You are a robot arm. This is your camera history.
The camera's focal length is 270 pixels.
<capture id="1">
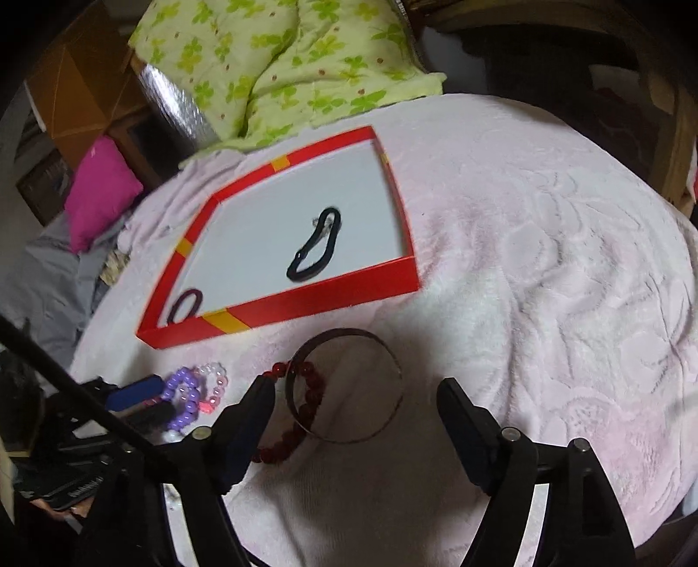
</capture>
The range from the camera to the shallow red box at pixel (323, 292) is 158 mm.
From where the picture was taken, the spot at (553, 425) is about 92 mm away.
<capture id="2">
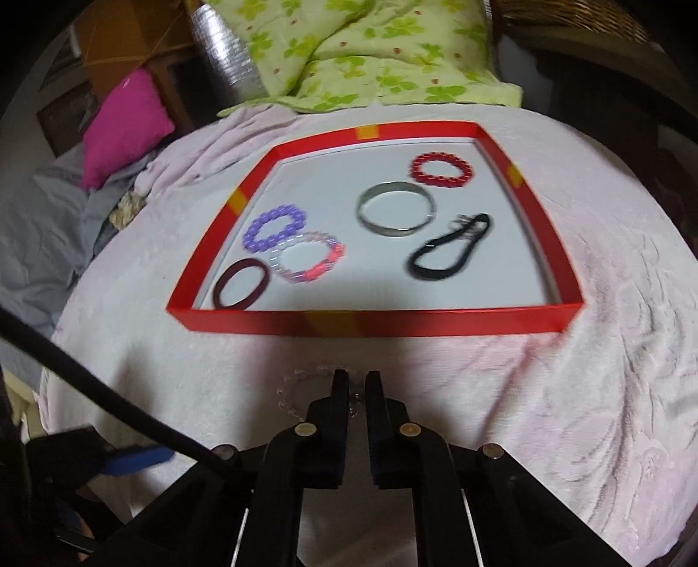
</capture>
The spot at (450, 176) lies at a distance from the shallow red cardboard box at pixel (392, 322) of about 173 mm.
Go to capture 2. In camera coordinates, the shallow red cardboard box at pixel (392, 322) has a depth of 131 mm.
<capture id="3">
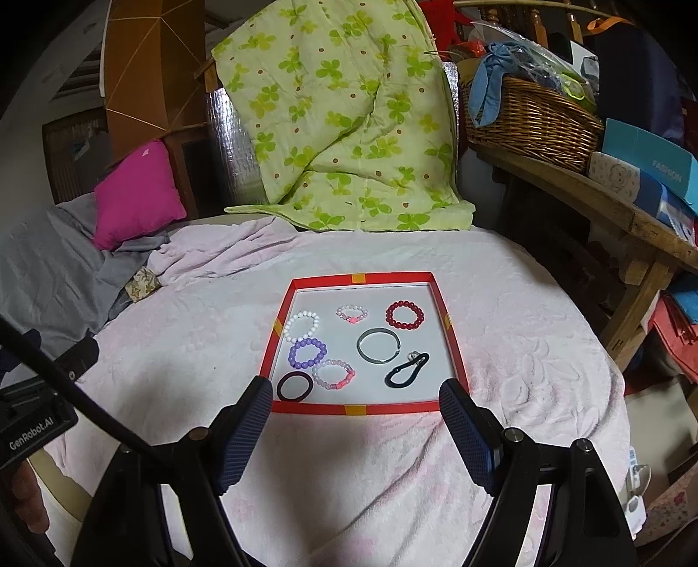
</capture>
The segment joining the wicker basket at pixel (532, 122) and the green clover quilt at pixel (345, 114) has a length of 604 mm.
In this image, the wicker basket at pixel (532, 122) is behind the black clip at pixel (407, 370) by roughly 79 mm.
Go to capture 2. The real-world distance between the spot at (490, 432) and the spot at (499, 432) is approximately 4 mm.
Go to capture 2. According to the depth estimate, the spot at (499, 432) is 105 mm from the camera.
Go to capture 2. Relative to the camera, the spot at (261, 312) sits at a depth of 138 mm.
